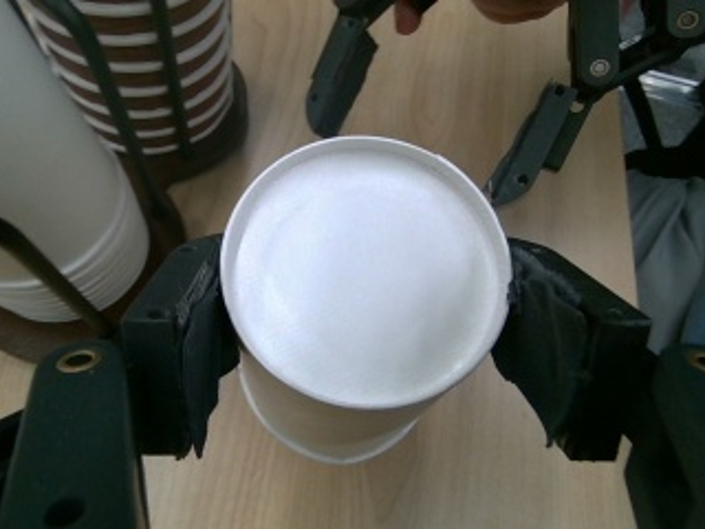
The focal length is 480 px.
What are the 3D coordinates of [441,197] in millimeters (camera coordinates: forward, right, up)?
(97, 18, 13)

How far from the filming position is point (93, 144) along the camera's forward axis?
6.37 inches

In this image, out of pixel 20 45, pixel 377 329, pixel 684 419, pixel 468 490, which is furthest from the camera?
pixel 468 490

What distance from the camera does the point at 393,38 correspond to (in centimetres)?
32.5

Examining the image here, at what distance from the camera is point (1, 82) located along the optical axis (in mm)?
112

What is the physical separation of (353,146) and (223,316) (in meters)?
0.04

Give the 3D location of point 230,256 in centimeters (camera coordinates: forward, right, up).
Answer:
(8.6, -2.2, 0.1)

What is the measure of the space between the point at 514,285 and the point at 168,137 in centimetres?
19.8

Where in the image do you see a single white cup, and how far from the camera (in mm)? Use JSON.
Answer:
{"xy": [362, 298], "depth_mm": 86}

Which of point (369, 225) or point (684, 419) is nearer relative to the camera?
point (684, 419)

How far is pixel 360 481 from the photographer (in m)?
0.21

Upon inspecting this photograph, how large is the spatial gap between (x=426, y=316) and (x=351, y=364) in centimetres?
1.6

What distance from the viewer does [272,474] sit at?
20.5cm

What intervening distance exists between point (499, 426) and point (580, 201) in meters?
0.14

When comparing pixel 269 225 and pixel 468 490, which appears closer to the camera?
pixel 269 225

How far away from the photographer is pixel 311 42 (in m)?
0.31

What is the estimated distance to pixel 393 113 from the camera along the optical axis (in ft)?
0.98

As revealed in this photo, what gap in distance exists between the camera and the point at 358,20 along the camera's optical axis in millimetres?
166
